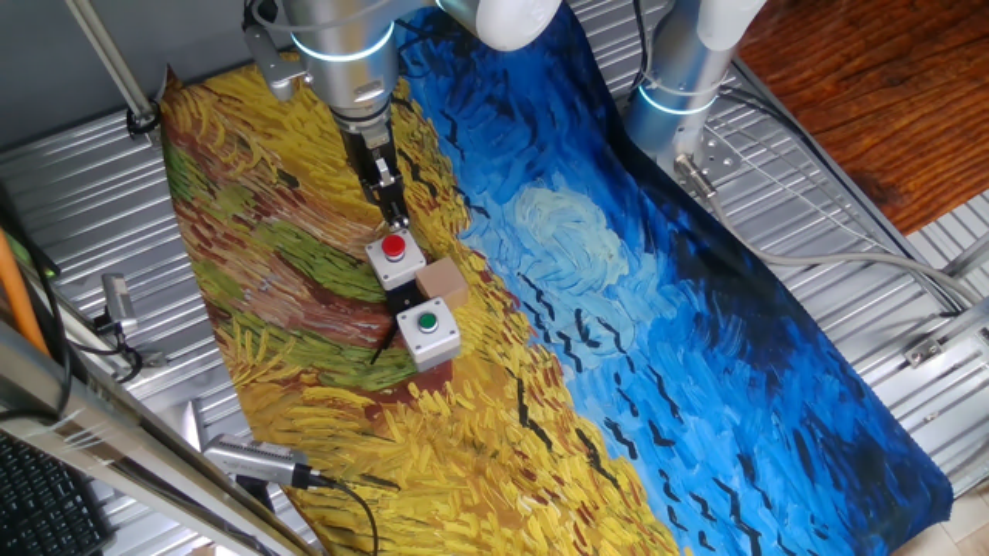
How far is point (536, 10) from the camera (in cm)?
63.4
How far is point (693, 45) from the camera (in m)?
0.96
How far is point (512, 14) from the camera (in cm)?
61.6
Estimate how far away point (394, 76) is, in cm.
74.8
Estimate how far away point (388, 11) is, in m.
0.68
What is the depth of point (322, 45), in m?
0.66
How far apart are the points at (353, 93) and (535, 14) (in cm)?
20.4
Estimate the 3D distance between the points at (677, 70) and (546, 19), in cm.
41.5
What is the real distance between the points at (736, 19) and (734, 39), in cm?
5.2
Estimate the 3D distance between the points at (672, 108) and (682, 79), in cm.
6.1
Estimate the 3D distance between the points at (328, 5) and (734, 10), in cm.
53.7
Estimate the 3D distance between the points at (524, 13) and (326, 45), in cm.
18.7
